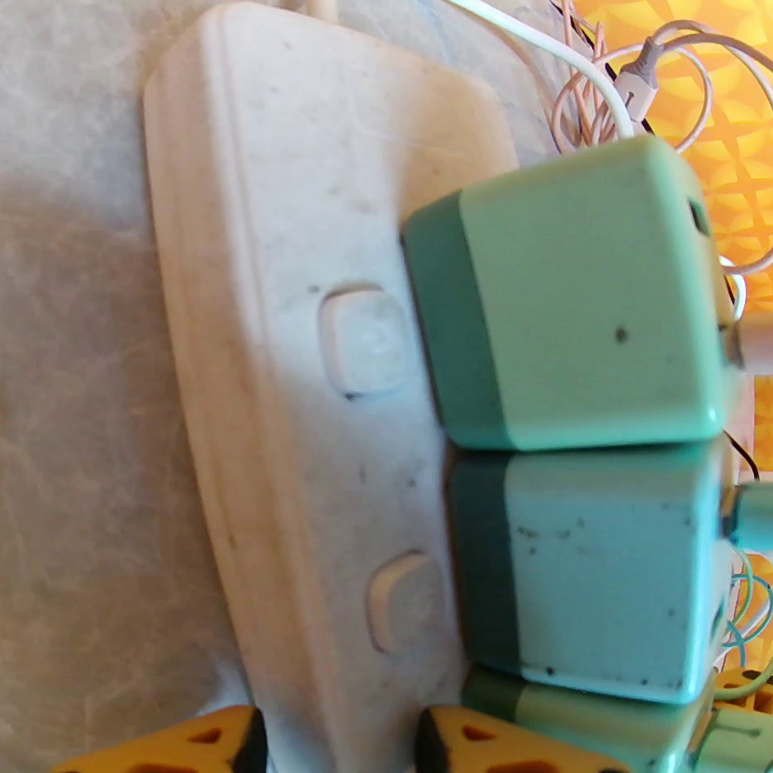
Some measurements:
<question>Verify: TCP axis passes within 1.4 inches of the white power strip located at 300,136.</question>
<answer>no</answer>
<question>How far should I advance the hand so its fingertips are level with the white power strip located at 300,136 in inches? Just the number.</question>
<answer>0.9</answer>
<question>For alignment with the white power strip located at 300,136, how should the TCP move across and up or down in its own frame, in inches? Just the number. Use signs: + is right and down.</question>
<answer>(0.1, -3.5)</answer>
